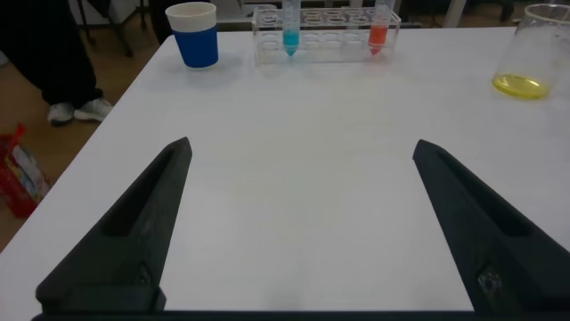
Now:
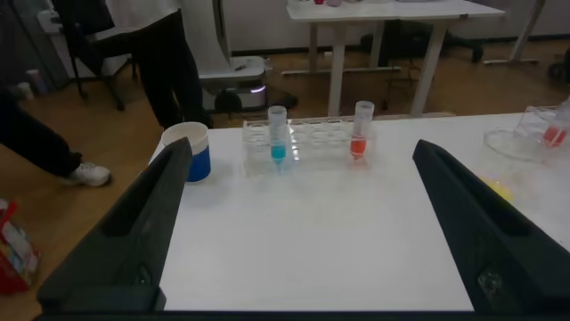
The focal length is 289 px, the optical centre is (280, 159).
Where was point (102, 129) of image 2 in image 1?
[111, 74]
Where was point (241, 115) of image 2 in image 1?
hidden
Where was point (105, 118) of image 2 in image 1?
[113, 63]
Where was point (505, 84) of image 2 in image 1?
hidden
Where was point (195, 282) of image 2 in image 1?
[198, 142]
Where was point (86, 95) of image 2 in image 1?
[94, 41]
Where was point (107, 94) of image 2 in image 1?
[115, 41]
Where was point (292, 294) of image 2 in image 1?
[301, 154]
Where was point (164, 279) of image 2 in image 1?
[166, 140]
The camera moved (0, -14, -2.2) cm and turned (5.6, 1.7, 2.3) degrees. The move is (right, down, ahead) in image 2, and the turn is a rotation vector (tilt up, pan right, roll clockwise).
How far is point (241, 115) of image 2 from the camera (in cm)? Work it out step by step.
Match in image 1: hidden, so can't triangulate
Depth ≈ 216.9 cm
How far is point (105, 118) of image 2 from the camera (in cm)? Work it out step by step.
Match in image 1: (113, 63)
Lens distortion: small
With the camera's turn undone = (113, 63) rotated by (-5.6, -1.7, -2.3) degrees = (103, 99)
Parallax in y = 99 - 118 = -19 px
Pixels from centre = 99 - 159 = -60 px
Depth = (focal length × move down - pixels from centre × move ahead) / parallax = (289 × (-14) - (-60) × (-2.2)) / (-19) = (-4046 - 132) / (-19) = -4178 / (-19) = 219.9 cm
